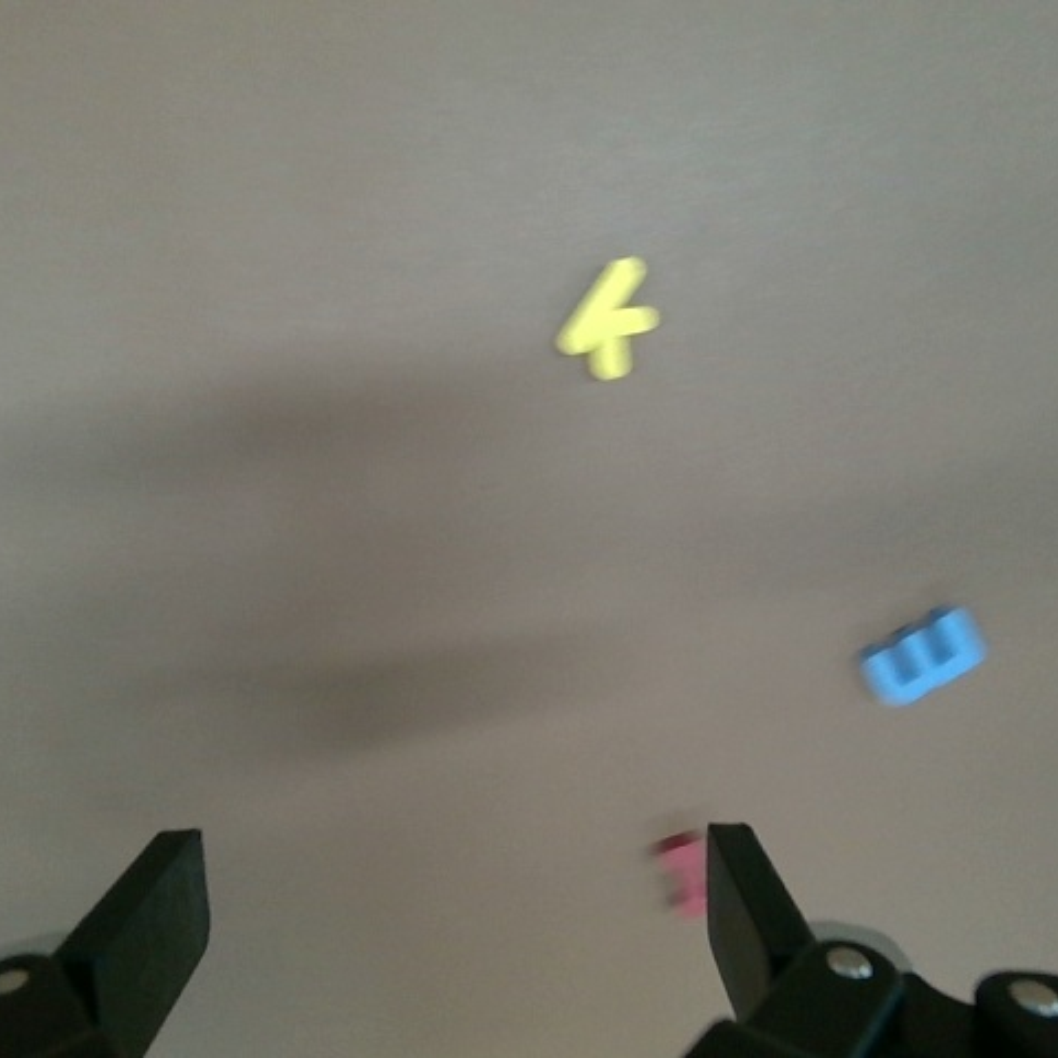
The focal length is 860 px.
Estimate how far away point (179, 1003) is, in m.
0.33
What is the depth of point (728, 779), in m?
0.32
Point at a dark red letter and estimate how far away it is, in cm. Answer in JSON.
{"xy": [686, 871], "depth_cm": 31.8}
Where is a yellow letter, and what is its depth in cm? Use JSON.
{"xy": [605, 325], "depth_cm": 26.5}
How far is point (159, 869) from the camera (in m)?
0.13
